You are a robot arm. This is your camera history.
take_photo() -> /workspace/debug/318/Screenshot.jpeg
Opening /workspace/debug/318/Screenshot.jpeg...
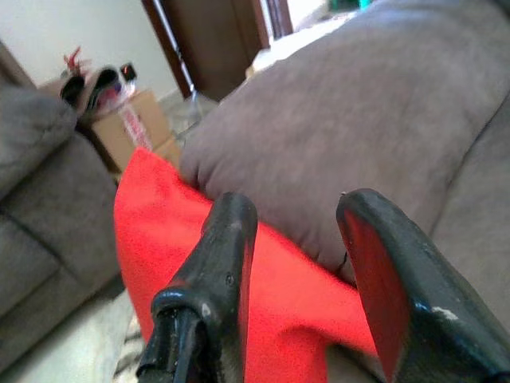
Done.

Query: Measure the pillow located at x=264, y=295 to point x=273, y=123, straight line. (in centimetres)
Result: 16.0 centimetres
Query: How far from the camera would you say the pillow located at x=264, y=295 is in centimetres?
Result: 22.5 centimetres
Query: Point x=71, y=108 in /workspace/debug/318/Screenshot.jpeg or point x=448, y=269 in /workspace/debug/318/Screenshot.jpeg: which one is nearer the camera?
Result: point x=448, y=269 in /workspace/debug/318/Screenshot.jpeg
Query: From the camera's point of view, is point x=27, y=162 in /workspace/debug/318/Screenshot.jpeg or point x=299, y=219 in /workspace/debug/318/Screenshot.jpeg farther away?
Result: point x=27, y=162 in /workspace/debug/318/Screenshot.jpeg
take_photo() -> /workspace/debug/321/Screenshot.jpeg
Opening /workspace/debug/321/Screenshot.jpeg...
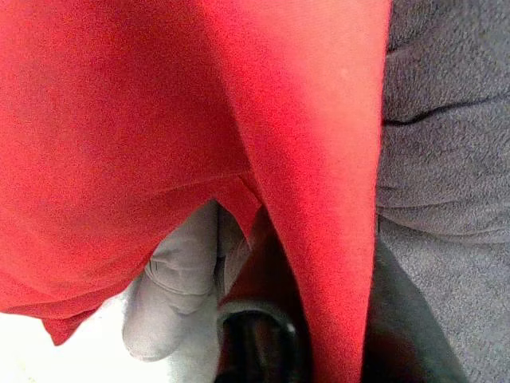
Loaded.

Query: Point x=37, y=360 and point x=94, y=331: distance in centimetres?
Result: 7.3 centimetres
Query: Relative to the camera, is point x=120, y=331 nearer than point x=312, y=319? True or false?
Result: false
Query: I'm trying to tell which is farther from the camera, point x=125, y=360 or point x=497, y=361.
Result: point x=125, y=360
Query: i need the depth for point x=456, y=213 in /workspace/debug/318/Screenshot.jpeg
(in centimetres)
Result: 32.9 centimetres
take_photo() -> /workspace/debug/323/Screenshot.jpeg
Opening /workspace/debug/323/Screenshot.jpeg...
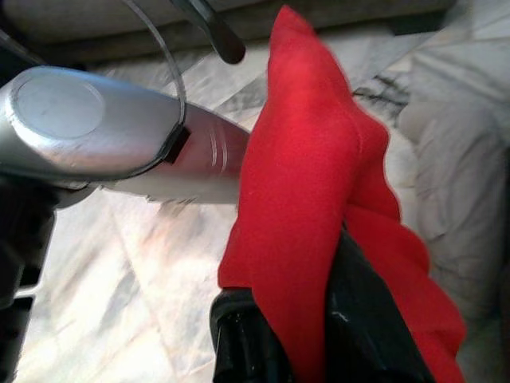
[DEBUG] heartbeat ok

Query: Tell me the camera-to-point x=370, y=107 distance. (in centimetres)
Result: 88.6 centimetres
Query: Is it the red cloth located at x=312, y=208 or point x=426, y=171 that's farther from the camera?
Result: point x=426, y=171
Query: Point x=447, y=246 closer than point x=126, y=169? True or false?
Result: false
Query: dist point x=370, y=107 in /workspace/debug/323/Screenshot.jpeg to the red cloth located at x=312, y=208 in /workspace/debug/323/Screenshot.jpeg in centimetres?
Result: 91.1 centimetres
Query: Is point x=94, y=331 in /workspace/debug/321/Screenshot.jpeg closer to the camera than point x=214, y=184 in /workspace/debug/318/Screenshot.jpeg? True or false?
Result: false
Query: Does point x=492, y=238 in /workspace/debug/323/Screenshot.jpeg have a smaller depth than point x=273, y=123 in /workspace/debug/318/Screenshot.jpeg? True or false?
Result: false
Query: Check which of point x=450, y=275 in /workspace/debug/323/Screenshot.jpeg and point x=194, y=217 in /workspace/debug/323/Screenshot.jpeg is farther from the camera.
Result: point x=194, y=217 in /workspace/debug/323/Screenshot.jpeg
